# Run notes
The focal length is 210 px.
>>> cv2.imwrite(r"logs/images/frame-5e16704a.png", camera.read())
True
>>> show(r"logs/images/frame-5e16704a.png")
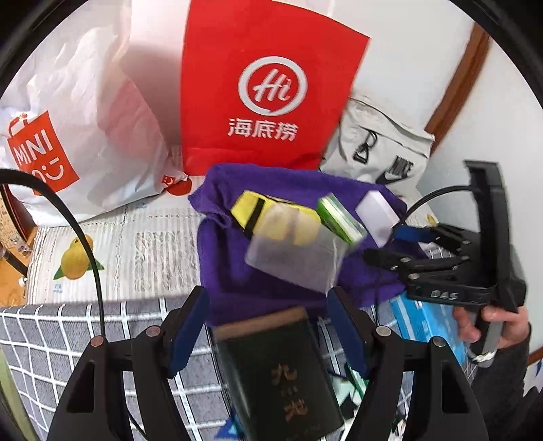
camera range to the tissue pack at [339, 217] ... 24.9cm
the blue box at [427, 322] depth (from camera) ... 19.2cm
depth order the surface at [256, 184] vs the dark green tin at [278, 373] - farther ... the surface at [256, 184]
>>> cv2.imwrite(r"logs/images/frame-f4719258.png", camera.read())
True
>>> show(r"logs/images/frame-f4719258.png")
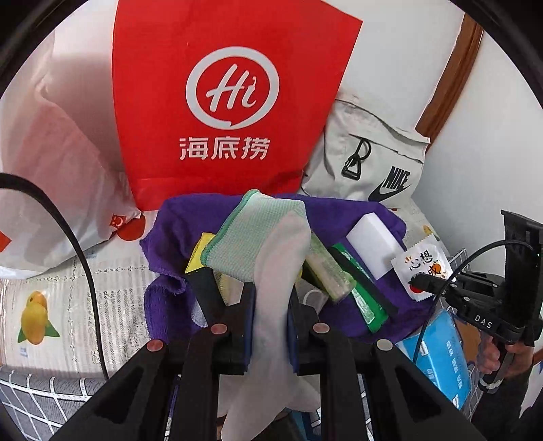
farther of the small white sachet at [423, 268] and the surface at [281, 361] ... the small white sachet at [423, 268]
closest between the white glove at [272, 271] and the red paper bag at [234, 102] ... the white glove
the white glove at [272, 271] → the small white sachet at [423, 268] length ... 18.4cm
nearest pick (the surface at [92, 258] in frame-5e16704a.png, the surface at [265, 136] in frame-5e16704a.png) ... the surface at [92, 258] in frame-5e16704a.png
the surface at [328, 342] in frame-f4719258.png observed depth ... 6.9cm
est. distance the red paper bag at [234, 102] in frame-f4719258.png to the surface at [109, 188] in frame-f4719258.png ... 17.1cm
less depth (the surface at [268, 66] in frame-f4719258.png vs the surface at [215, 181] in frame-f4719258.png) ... the surface at [268, 66] in frame-f4719258.png
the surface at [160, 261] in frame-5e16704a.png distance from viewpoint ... 22.0cm
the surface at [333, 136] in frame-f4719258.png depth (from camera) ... 26.4cm
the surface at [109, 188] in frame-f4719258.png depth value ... 18.8cm
